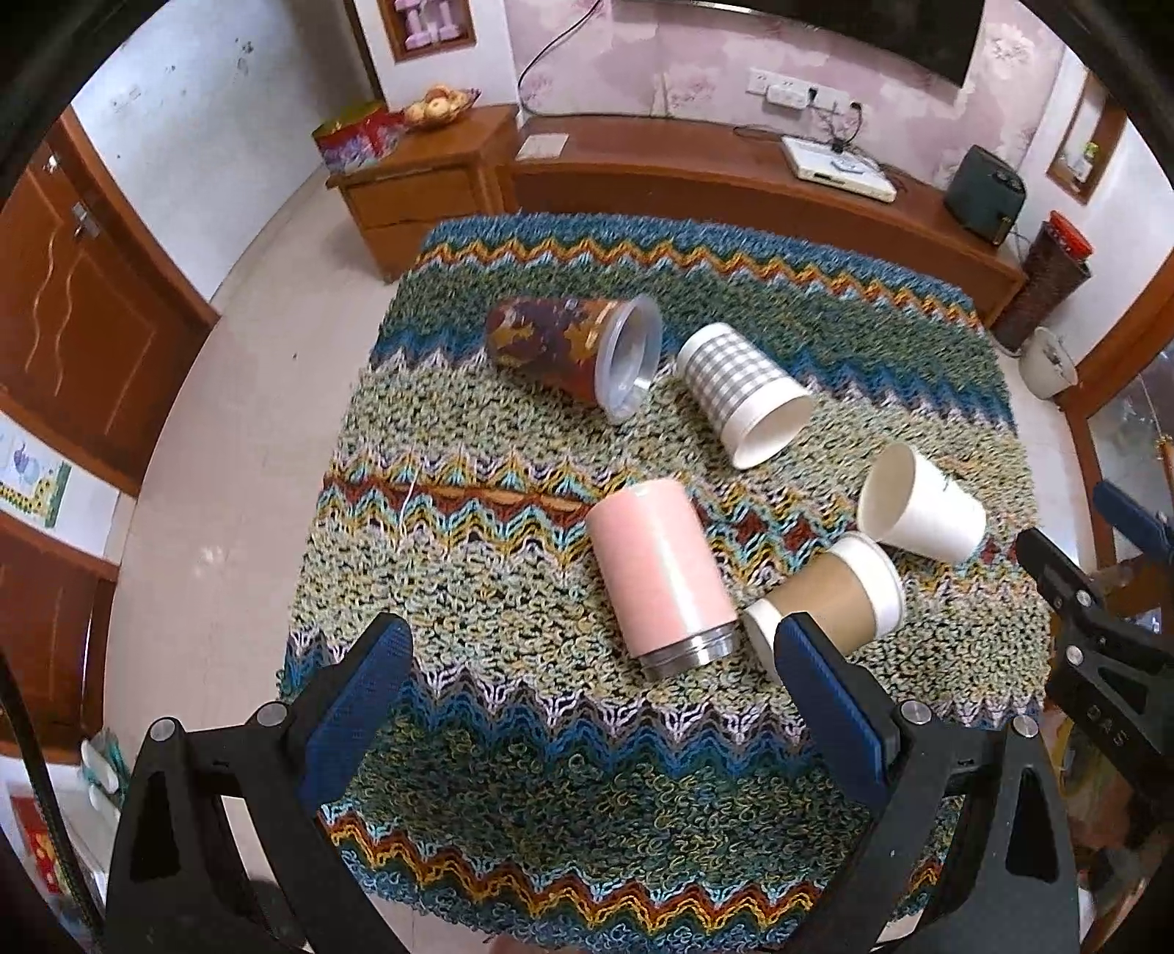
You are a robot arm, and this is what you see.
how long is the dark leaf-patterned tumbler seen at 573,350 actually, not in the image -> The real-world length of the dark leaf-patterned tumbler seen at 573,350 comes to approximately 12.4 cm.
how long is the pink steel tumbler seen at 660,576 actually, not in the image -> The real-world length of the pink steel tumbler seen at 660,576 comes to approximately 10.0 cm.
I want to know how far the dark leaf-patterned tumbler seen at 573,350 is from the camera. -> The camera is separated from the dark leaf-patterned tumbler seen at 573,350 by 27.0 cm.
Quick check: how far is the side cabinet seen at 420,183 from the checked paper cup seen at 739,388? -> The direct distance between the side cabinet seen at 420,183 and the checked paper cup seen at 739,388 works out to 113.0 cm.
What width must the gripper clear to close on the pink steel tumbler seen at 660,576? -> Side to side, the width of the pink steel tumbler seen at 660,576 is about 5.9 cm.
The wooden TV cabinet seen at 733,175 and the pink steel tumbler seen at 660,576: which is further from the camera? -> From the camera's viewpoint, the farther of the wooden TV cabinet seen at 733,175 and the pink steel tumbler seen at 660,576 is the wooden TV cabinet.
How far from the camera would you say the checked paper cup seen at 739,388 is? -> The range from the camera to the checked paper cup seen at 739,388 is 25.7 cm.
